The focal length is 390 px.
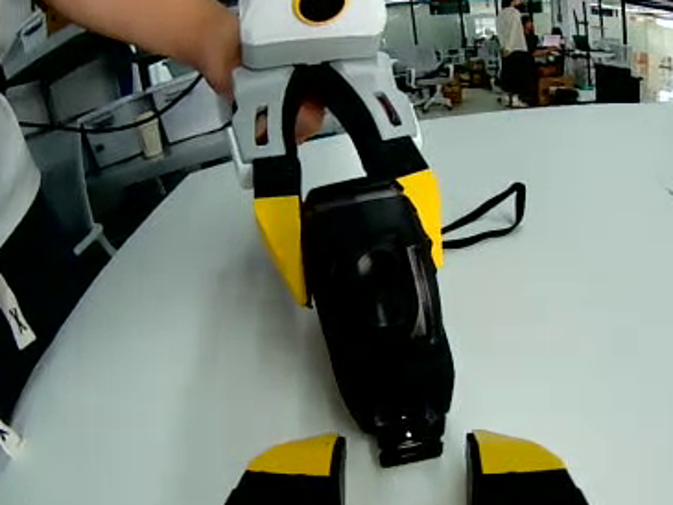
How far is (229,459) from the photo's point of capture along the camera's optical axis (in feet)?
0.483

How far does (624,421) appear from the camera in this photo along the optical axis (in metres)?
0.112

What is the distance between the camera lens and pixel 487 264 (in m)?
0.230

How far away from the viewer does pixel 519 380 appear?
0.149 metres

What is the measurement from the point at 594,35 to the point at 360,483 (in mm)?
6131

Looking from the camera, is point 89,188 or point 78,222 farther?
point 89,188

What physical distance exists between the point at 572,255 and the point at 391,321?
165 mm

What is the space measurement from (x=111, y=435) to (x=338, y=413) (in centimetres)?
12.6

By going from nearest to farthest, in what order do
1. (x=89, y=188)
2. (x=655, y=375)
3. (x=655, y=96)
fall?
1. (x=655, y=375)
2. (x=89, y=188)
3. (x=655, y=96)

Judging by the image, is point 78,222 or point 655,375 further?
point 78,222

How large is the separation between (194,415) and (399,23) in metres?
5.904

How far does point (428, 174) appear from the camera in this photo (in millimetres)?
191

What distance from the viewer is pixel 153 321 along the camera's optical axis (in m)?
0.257

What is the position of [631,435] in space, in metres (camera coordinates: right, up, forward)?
(0.109, -0.073, 0.105)

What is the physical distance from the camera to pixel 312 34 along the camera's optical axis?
6.69 inches

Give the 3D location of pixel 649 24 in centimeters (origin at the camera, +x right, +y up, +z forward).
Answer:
(430.3, 338.2, 350.8)

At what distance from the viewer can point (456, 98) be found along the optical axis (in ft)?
14.276

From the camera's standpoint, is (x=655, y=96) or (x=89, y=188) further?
(x=655, y=96)

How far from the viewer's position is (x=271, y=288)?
0.863ft

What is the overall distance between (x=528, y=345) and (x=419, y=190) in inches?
3.64

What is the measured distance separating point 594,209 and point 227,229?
0.334 meters

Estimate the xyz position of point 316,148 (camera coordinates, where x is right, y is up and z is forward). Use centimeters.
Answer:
(-3.5, 16.4, 60.4)

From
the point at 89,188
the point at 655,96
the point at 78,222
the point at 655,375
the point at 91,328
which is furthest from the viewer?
the point at 655,96
